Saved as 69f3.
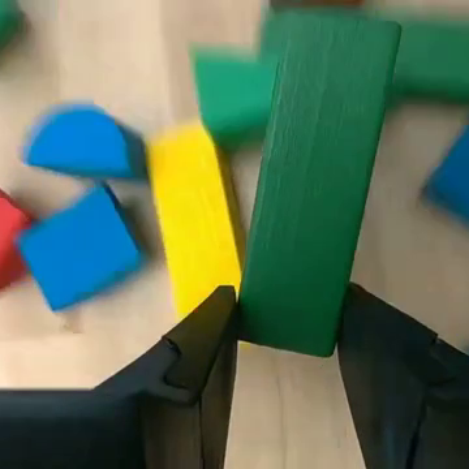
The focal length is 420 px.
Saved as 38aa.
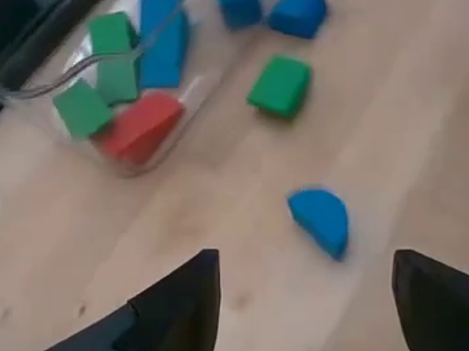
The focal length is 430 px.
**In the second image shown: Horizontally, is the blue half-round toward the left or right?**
right

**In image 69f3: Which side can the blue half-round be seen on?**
left

